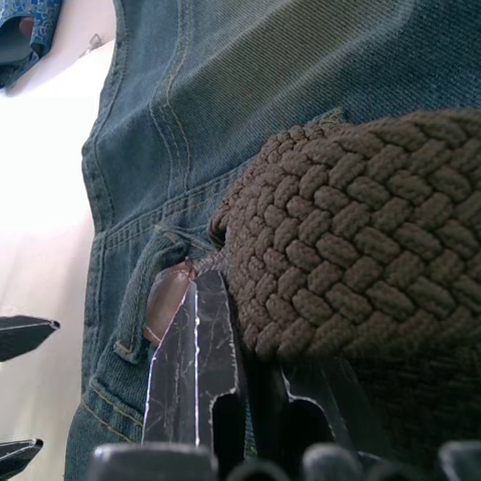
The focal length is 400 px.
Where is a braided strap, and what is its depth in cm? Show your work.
Pixel: (373, 234)
Edge pixels: (366, 124), (374, 353)
Size in pixels = √((374 - 366)² + (353 - 124)²) = 229 px
Real size ≈ 3.6 cm
Depth = focal length × real size / size in pixels = 400 × 3.6 / 229 = 6.3 cm
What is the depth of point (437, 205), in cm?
5.7
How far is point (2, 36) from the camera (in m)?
0.486
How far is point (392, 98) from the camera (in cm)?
12.9
